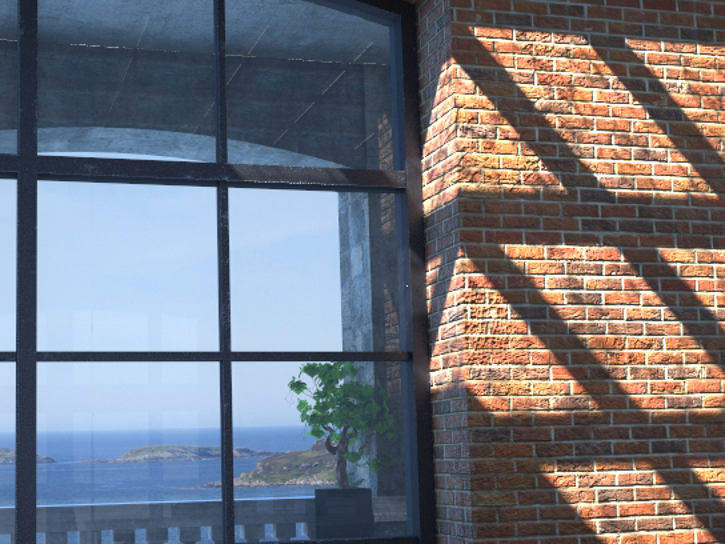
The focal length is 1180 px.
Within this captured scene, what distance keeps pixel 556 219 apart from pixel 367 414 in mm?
1211

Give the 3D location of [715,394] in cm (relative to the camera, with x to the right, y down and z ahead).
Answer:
(158, 55, 541)

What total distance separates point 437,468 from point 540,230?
1152 millimetres

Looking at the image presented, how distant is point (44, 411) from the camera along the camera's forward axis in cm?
490

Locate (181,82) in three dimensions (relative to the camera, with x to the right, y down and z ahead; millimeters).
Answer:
(-818, -859, 5331)

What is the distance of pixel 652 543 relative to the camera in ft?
17.0

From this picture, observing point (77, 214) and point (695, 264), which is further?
point (695, 264)

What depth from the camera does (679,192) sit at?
551 cm

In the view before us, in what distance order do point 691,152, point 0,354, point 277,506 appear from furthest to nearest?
point 691,152 → point 277,506 → point 0,354

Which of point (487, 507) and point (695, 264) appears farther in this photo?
point (695, 264)

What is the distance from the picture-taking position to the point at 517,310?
5157mm

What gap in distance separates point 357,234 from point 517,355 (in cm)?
94

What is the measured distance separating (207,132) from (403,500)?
6.20 feet

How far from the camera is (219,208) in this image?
5273 mm

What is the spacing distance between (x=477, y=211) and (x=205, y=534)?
5.99 feet

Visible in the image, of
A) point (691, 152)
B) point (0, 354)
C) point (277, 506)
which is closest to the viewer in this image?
point (0, 354)

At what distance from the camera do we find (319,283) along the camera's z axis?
5391 millimetres

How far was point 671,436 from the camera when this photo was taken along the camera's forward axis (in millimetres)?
5303

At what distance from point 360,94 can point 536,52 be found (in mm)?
829

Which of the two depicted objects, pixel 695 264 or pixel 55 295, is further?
pixel 695 264

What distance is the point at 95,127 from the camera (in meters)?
5.16

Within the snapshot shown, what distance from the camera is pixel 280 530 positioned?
16.9 feet

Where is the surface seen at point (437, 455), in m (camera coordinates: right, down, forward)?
(0.34, 0.82, 5.30)
